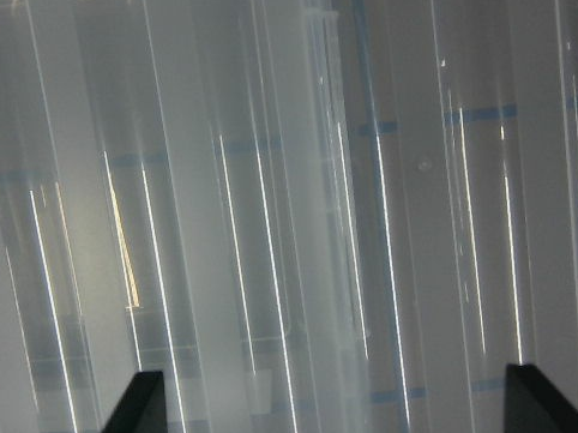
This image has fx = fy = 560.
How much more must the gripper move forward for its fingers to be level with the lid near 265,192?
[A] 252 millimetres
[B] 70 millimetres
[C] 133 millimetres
A
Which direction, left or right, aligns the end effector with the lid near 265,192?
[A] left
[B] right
A
